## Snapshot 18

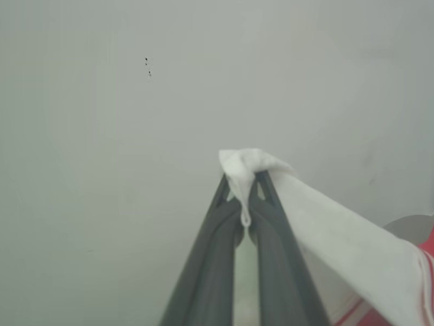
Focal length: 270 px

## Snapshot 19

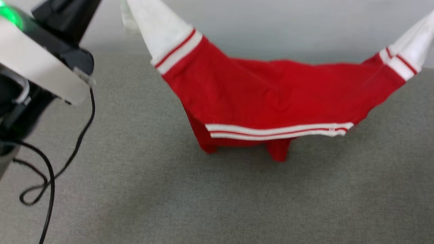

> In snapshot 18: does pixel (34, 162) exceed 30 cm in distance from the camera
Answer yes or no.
yes
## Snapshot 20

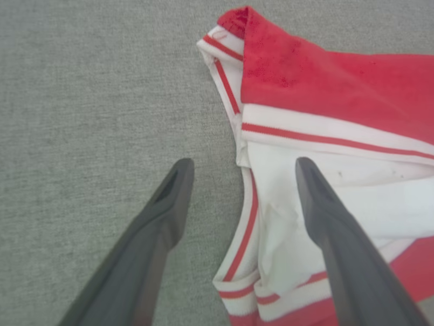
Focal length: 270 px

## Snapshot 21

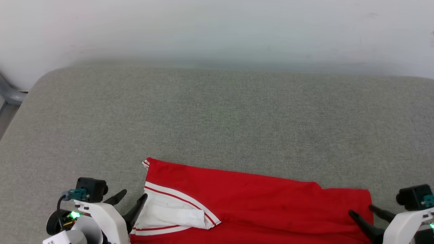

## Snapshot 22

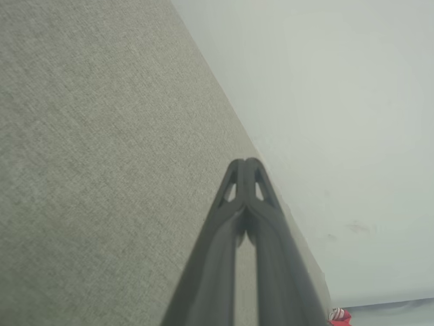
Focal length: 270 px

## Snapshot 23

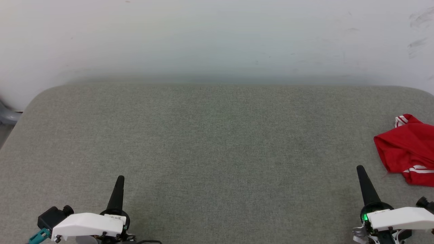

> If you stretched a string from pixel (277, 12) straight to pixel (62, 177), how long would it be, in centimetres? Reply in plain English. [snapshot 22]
I get 52 cm.
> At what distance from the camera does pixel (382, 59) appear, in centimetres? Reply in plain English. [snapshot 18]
Looks like 69 cm.
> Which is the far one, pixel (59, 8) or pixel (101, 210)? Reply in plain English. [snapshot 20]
Pixel (59, 8) is further.
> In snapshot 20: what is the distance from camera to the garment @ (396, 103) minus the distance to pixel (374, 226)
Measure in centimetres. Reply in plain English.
My estimate is 4 cm.
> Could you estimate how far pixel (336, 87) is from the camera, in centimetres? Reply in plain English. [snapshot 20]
About 14 cm.
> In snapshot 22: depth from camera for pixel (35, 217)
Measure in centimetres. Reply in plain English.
Approximately 15 cm.
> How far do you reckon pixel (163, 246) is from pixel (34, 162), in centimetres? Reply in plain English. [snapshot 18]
I get 30 cm.
